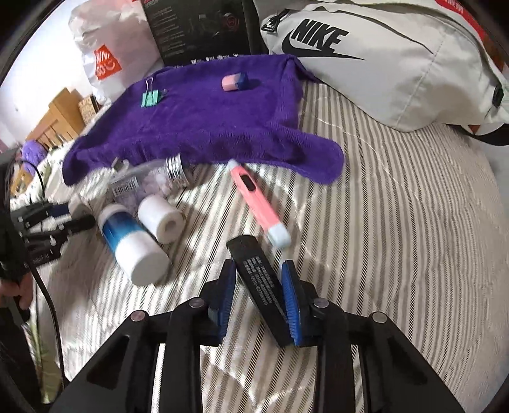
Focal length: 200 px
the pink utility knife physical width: 15 millimetres
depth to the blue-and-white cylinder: 118 millimetres
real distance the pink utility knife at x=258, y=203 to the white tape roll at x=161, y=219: 72 millimetres
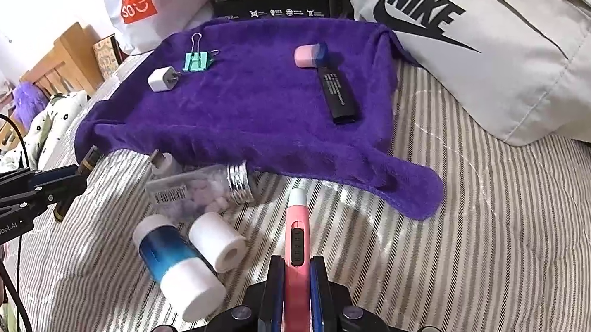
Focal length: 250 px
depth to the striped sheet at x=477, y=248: 148 millimetres
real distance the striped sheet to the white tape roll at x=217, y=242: 180 millimetres
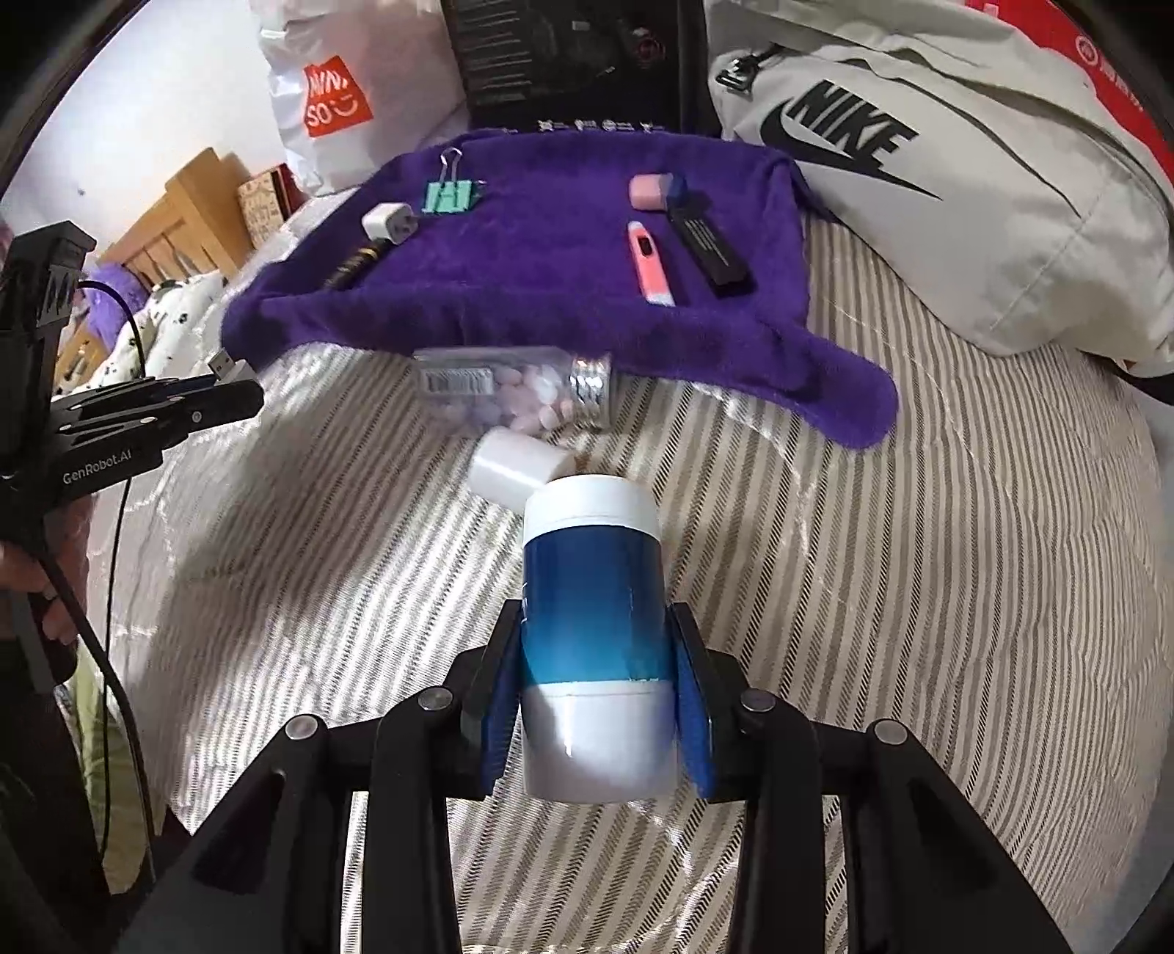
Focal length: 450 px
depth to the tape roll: 153 millimetres
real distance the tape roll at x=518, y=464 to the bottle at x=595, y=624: 76 millimetres
